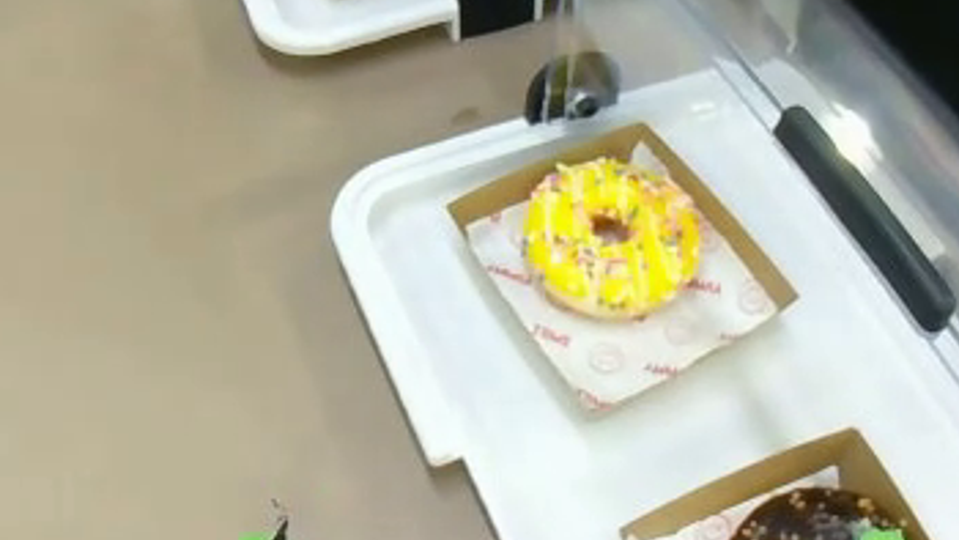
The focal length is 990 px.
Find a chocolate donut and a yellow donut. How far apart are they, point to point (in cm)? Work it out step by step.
Chocolate donut: pixel (804, 530), depth ~ 42.1 cm
Yellow donut: pixel (609, 231), depth ~ 51.3 cm
Offset in the image plane ~ 15.8 cm
Depth offset = 51.3 - 42.1 = 9.2 cm
Straight-line distance = sqrt(offset in the image plane**2 + depth offset**2) = sqrt(15.8**2 + 9.2**2) = 18.3 cm
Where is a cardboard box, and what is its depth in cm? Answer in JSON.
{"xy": [839, 450], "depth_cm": 44.5}
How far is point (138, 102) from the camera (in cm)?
59.2
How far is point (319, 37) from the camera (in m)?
0.595
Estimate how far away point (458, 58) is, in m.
0.626
